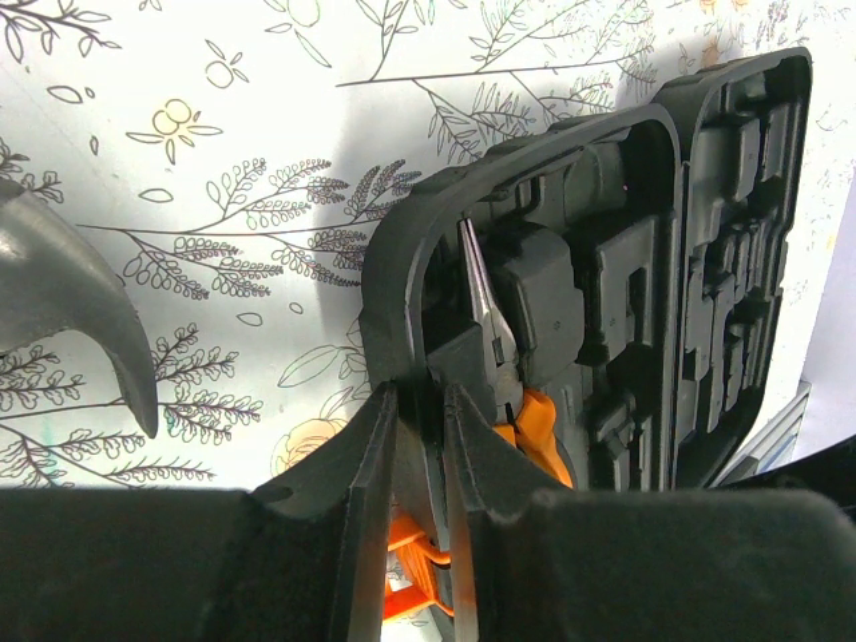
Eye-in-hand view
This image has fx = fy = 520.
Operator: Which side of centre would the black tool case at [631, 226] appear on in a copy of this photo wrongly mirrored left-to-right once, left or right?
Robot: left
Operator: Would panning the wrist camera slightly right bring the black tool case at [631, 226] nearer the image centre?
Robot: yes
